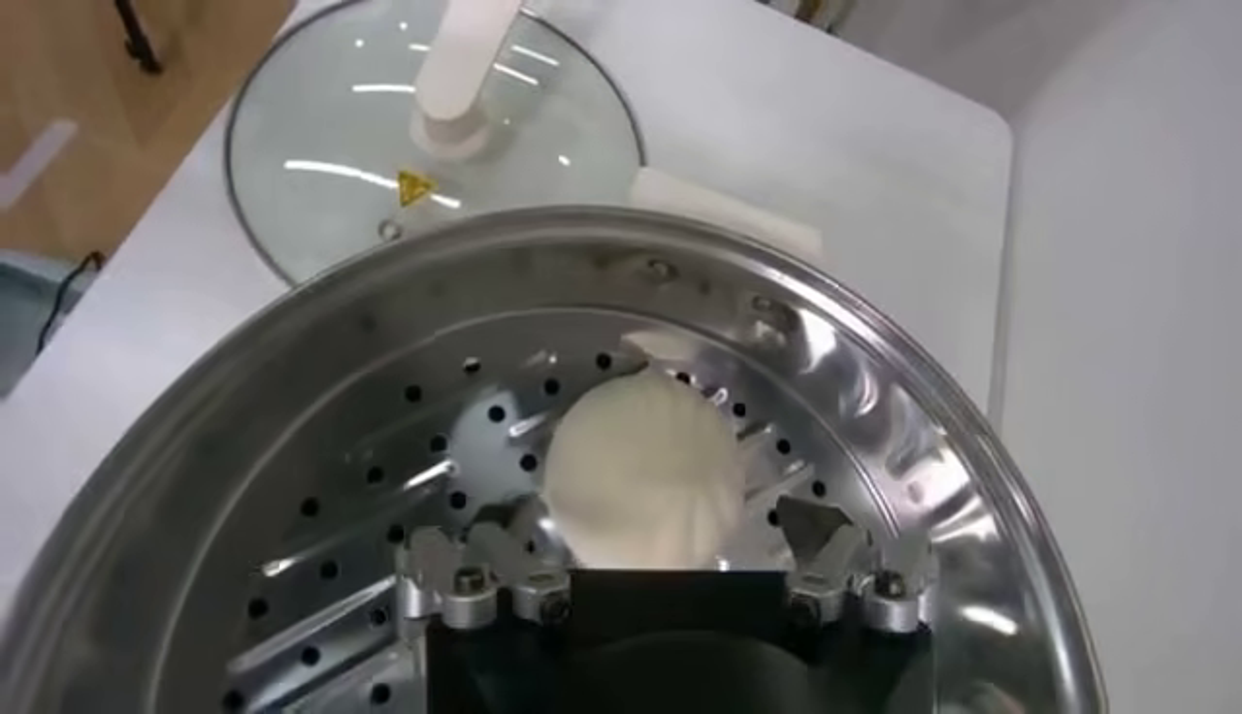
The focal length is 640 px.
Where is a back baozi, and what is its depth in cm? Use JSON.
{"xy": [641, 470], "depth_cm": 22.1}
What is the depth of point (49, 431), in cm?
34.7
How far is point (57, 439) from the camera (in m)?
0.347
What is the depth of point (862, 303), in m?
0.213
